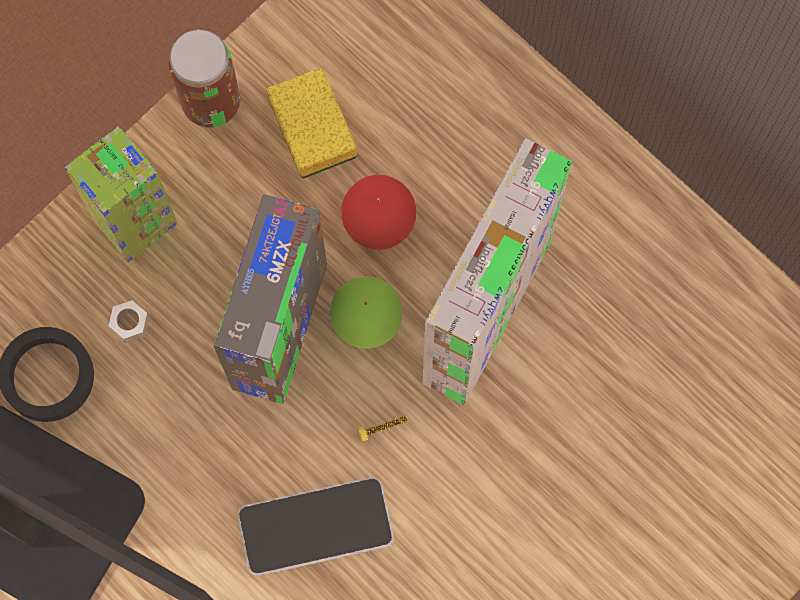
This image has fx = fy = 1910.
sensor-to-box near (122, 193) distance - 197cm
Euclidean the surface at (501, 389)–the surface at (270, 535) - 30cm
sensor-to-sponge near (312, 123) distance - 215cm
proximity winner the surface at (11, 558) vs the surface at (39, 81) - the surface at (11, 558)
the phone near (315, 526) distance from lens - 206cm
